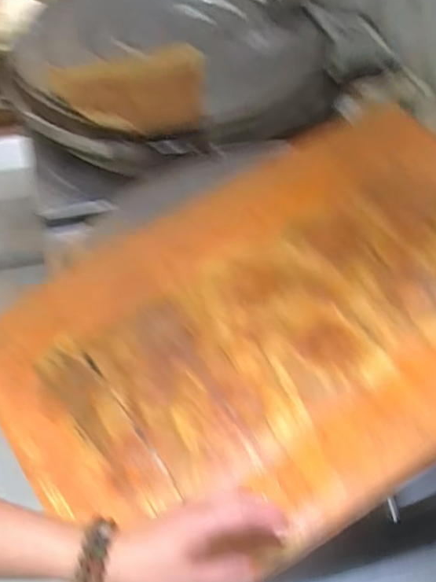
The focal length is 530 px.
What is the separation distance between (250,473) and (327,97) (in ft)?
2.537

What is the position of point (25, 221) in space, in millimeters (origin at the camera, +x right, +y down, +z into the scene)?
(-650, -193, 1961)

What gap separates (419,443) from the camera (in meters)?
0.513

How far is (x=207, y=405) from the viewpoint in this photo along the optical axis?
562 mm

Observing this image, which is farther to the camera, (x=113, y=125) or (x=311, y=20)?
(x=311, y=20)

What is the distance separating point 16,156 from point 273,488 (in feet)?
6.286

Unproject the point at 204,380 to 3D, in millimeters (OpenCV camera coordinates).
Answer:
(-14, 105, 584)

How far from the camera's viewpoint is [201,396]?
57.0 centimetres

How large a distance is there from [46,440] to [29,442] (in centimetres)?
2.0

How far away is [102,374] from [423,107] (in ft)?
2.304

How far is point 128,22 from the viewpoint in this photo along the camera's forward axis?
1246 mm

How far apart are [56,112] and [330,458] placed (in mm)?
756

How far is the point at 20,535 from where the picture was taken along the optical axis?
0.345 m

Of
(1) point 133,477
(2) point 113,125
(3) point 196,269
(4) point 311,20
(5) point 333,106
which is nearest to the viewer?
(1) point 133,477

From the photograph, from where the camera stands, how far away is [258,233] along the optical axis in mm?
726

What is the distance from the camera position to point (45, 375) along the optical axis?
62.1cm

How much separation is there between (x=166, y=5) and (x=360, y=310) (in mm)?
840

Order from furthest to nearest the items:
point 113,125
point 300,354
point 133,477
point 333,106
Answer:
point 333,106 > point 113,125 > point 300,354 > point 133,477

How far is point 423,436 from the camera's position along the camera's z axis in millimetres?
518

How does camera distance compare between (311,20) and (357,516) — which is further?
(311,20)

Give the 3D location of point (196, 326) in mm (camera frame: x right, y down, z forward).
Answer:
(-24, 51, 633)

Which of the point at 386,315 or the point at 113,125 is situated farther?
the point at 113,125

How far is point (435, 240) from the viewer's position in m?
0.681
